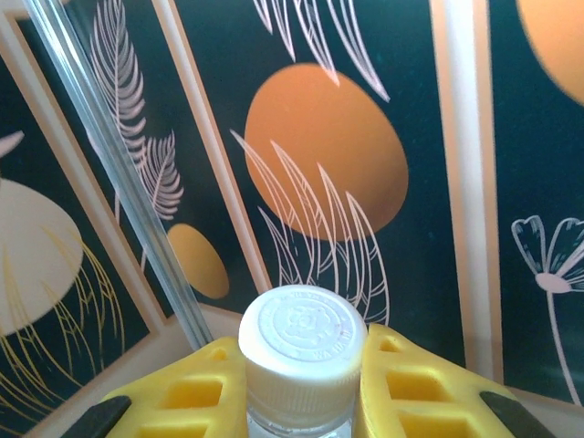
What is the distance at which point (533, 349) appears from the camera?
1.319ft

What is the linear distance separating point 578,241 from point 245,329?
14.30 inches

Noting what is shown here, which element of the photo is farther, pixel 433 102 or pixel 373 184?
pixel 373 184

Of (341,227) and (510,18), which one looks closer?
(510,18)

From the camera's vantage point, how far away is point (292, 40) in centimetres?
39.0

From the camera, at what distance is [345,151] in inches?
16.48

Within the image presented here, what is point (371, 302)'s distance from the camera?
509mm

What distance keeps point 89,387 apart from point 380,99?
28.01 inches

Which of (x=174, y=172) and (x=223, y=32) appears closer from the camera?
(x=223, y=32)

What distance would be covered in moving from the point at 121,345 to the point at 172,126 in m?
0.453

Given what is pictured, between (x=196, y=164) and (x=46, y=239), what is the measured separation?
0.294 meters

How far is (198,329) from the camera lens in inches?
33.22

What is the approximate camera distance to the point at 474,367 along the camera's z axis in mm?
462

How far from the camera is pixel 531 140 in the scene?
12.14 inches

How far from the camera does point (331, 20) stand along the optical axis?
35.5 centimetres

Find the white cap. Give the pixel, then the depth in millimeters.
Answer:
(302, 343), 82 millimeters

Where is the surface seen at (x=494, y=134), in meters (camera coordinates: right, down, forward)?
(0.183, -0.080, 0.323)

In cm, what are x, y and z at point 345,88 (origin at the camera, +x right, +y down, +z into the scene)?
(5.7, -14.3, 38.1)
